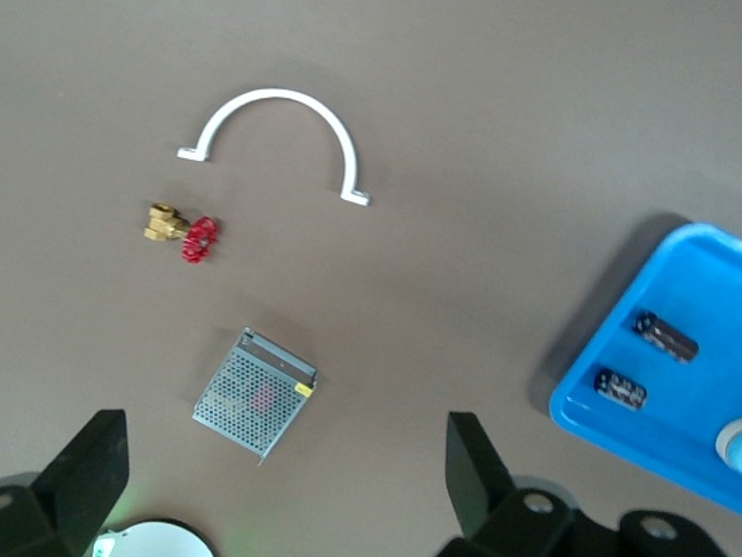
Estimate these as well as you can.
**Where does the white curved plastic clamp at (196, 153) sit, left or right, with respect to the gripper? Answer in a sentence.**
With respect to the fingers, the white curved plastic clamp at (196, 153) is located on the left.

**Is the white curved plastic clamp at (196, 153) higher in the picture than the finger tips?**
Yes.

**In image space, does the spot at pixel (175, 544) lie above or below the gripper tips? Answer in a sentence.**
The spot at pixel (175, 544) appears below the gripper tips in the shot.

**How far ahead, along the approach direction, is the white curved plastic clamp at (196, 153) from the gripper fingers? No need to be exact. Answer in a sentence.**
The along-axis distance from the fingertips to the white curved plastic clamp at (196, 153) works out to 0.40 m.

